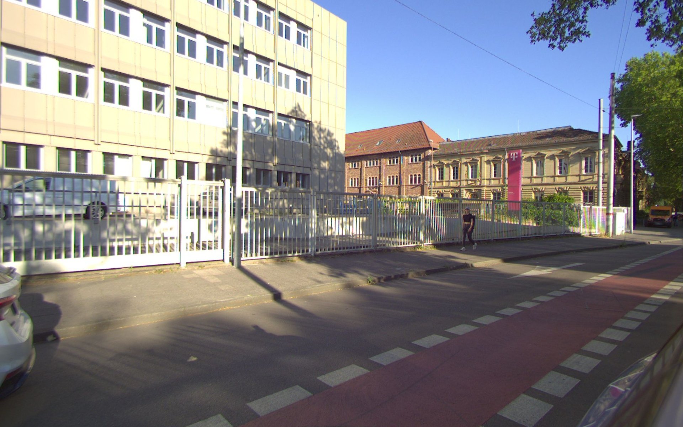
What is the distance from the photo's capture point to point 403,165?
202 ft

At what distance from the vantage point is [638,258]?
40.4 feet

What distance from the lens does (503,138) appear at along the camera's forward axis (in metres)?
52.9

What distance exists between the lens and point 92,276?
6938 millimetres

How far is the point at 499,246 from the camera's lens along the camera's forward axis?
14607 millimetres

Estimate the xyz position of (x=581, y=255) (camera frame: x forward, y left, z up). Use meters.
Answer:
(13.28, -9.20, -1.67)

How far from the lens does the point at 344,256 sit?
34.5 ft

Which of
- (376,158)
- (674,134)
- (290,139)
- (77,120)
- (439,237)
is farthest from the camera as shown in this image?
(376,158)

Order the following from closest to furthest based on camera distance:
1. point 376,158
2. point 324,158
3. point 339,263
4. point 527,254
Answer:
1. point 339,263
2. point 527,254
3. point 324,158
4. point 376,158

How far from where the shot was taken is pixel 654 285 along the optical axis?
741 centimetres

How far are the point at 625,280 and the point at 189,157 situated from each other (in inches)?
1054

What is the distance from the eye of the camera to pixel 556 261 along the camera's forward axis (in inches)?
448

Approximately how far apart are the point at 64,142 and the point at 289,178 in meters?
17.9

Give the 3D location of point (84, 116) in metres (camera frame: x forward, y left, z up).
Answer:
(22.38, 15.99, 5.64)

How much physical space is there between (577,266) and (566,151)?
138 ft

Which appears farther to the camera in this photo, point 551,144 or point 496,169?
point 496,169

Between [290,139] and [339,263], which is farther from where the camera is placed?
[290,139]

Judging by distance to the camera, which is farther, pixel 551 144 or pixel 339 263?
pixel 551 144

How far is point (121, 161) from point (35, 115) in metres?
5.08

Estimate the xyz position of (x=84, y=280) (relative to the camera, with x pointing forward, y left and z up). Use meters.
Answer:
(6.72, 4.81, -1.30)

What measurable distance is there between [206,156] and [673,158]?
69012 mm

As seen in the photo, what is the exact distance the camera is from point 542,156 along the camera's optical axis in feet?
154

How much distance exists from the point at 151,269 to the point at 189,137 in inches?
864
